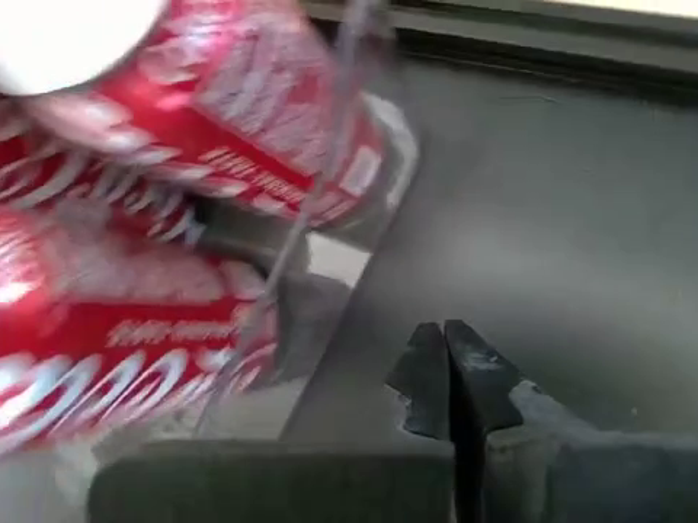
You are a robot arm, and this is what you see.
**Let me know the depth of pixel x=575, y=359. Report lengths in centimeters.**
17.1 centimeters

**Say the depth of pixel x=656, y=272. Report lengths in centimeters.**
16.4 centimeters

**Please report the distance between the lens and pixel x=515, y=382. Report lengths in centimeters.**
7.3 centimeters

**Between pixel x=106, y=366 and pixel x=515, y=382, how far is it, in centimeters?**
10.2 centimeters

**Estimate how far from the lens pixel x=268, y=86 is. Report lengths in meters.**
0.119 meters

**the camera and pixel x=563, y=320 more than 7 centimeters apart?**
yes

